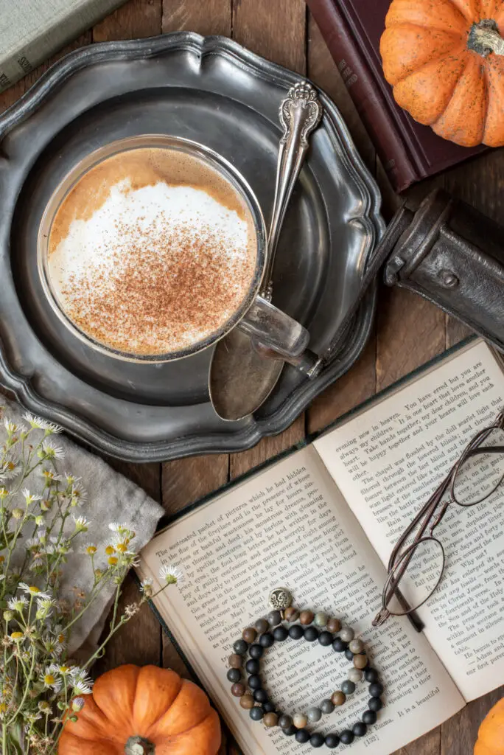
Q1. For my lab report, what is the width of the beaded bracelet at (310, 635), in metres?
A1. Somewhere near 0.07 m.

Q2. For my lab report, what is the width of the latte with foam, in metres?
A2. Somewhere near 0.09 m.

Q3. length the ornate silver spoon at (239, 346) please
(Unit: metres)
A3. It measures roughly 0.15 m.

